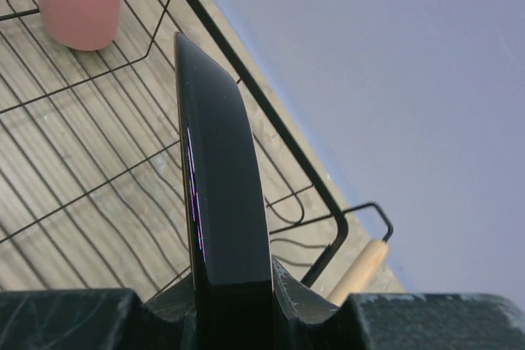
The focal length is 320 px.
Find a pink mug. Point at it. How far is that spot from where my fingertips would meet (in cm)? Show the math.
Where the fingertips would meet: pixel (241, 257), depth ≈ 14.6 cm
Pink mug: pixel (81, 21), depth ≈ 33.9 cm
Forward = object depth - fingertip depth = 33.9 - 14.6 = 19.3 cm
Right of the fingertips ≈ -17.7 cm
Down from the fingertips ≈ -20.7 cm
Total distance = √(forward² + right² + down²) = √(19.3² + (-17.7)² + (-20.7)²) = 33.4 cm
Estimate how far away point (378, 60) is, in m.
0.413
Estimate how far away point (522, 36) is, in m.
0.305
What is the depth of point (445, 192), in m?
0.432
